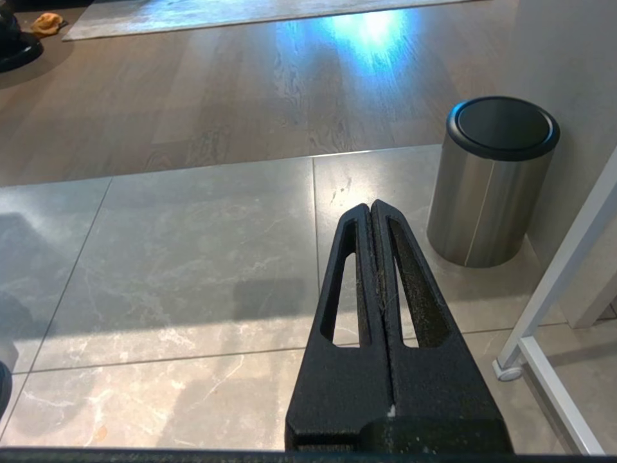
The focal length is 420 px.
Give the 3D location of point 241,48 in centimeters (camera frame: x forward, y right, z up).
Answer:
(167.9, -26.7, 73.4)

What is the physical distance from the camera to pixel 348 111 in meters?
1.317

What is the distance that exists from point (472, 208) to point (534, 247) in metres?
0.219

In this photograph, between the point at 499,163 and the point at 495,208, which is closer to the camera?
the point at 499,163

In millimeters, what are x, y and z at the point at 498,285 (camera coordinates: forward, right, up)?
(838, 402, -116)

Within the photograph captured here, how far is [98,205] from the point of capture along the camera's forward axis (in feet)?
3.762

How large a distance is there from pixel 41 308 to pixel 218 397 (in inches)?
18.98

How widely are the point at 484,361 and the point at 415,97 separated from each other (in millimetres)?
907

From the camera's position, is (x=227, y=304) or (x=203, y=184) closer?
(x=227, y=304)

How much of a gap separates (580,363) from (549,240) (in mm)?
242

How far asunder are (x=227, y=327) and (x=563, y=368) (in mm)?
653

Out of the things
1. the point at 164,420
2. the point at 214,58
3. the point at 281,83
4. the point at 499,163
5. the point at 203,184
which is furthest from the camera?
the point at 214,58

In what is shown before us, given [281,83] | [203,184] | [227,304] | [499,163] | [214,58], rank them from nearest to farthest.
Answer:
1. [499,163]
2. [227,304]
3. [203,184]
4. [281,83]
5. [214,58]

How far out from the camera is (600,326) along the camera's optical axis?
0.753 metres

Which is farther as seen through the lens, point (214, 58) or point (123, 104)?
point (214, 58)

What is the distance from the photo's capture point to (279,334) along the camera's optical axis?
0.830 metres

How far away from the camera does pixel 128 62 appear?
65.95 inches

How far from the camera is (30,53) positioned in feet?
5.802

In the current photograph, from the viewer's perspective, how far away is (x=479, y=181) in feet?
2.396

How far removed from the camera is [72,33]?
1931 mm

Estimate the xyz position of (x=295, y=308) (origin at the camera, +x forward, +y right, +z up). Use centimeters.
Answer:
(86.5, -2.5, -16.3)

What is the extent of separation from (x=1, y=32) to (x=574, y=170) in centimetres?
208.2

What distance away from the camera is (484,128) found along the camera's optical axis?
73.5cm
